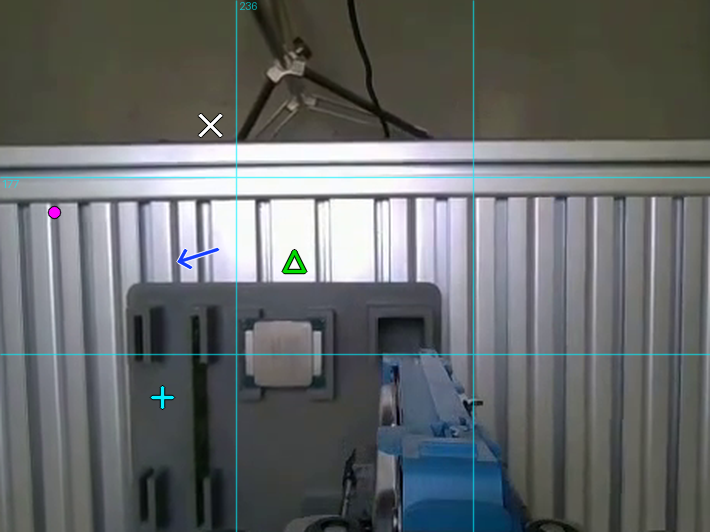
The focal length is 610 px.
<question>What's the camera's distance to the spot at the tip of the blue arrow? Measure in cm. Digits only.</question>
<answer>41.4</answer>
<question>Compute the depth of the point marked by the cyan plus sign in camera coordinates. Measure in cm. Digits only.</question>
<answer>40.1</answer>
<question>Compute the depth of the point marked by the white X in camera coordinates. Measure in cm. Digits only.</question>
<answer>126.3</answer>
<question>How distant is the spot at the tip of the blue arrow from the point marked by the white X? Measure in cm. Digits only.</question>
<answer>91.1</answer>
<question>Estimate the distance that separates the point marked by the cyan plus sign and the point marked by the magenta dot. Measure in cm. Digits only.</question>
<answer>14.4</answer>
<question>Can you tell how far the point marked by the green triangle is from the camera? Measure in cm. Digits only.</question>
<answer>41.3</answer>
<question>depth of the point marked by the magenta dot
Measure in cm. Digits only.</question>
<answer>41.6</answer>
